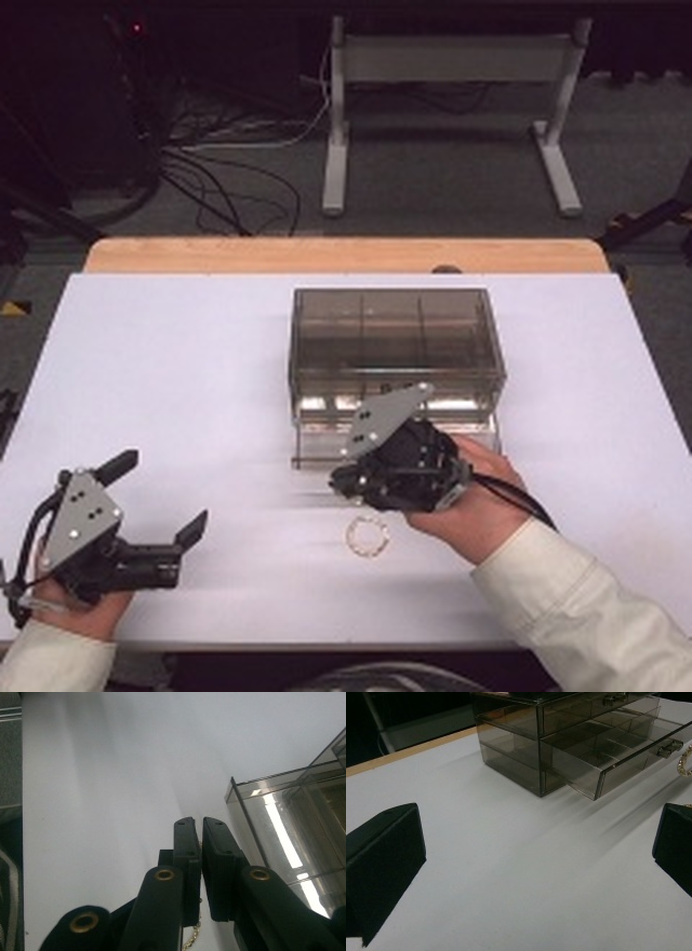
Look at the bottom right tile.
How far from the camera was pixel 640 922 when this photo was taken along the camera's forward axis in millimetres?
158

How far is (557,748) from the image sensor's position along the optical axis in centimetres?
24.1

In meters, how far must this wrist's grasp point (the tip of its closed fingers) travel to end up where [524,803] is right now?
0.172

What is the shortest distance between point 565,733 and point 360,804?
0.908 feet

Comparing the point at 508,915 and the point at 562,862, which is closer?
the point at 508,915

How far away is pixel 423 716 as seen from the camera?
5.221 feet

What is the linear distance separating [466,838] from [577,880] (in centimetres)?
11.7

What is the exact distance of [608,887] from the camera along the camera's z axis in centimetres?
18.2

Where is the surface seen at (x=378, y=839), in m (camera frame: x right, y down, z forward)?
(-0.039, 0.005, 0.065)

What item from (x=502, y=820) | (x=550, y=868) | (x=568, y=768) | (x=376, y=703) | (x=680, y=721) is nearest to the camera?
(x=550, y=868)

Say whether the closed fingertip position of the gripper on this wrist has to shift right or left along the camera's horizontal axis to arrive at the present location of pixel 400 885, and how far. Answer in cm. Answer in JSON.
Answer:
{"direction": "left", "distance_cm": 4.4}

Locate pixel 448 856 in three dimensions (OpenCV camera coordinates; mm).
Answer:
(-67, 33, 224)

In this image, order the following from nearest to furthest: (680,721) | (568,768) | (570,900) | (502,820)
(570,900) < (568,768) < (502,820) < (680,721)

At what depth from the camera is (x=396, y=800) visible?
12.26 inches

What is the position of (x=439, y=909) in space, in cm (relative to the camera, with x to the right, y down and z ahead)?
(-6.1, 6.8, 18.1)

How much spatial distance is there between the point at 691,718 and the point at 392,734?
1.579 metres

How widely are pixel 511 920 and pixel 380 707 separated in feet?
5.387

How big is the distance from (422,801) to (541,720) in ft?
0.591

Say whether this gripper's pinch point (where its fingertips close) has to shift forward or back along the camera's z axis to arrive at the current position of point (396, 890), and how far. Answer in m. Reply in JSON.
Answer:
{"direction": "back", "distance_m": 0.036}

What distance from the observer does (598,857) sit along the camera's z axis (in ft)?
0.674

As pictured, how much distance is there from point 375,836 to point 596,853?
18.2 cm

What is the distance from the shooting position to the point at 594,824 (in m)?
0.239

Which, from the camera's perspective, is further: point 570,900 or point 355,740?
point 355,740

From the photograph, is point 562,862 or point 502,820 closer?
point 562,862

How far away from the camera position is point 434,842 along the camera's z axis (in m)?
0.241

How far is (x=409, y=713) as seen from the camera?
4.988 ft

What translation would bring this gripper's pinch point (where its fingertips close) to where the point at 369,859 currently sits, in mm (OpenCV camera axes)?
(-45, 15, -46)
